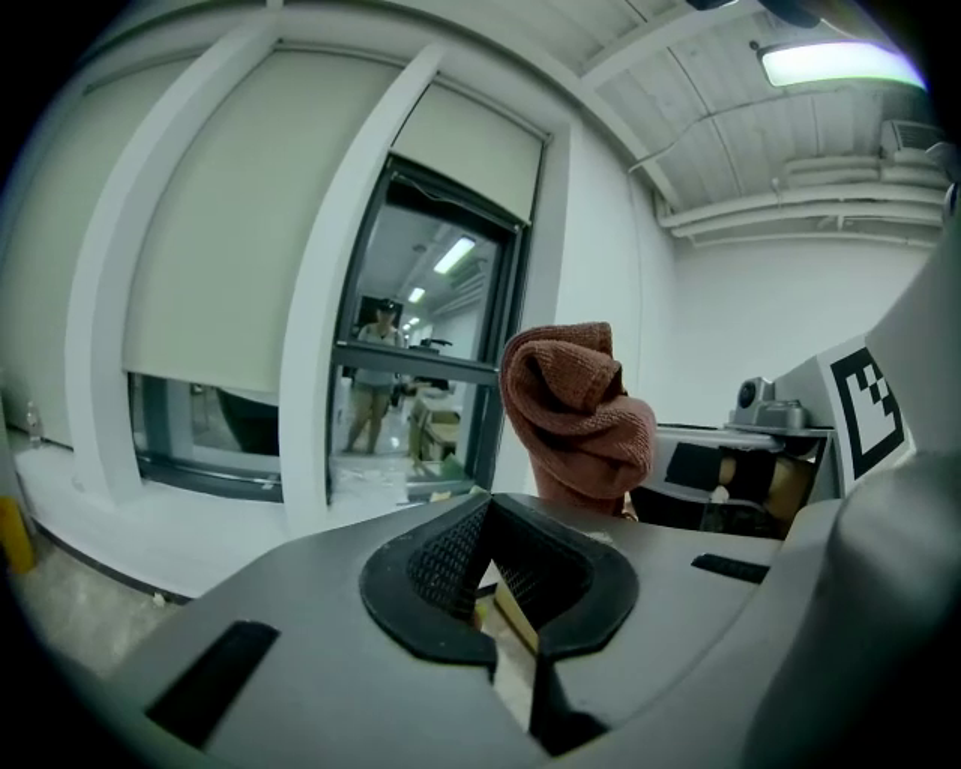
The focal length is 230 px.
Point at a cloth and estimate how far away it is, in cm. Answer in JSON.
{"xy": [586, 436], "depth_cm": 8.0}
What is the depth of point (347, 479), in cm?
84.6
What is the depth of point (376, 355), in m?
0.831
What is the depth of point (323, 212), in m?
0.439
